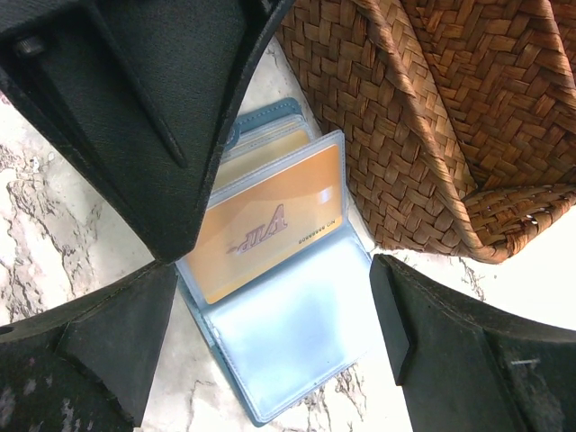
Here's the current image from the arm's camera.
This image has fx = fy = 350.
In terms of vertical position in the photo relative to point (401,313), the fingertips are further up.
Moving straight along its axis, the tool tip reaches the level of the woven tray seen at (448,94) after 14.7 centimeters.
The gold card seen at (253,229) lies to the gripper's left.
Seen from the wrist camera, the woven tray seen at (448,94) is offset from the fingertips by 11.9 centimeters to the right.
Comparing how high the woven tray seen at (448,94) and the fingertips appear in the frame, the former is higher.
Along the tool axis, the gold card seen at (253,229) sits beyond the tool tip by 1.9 centimeters.
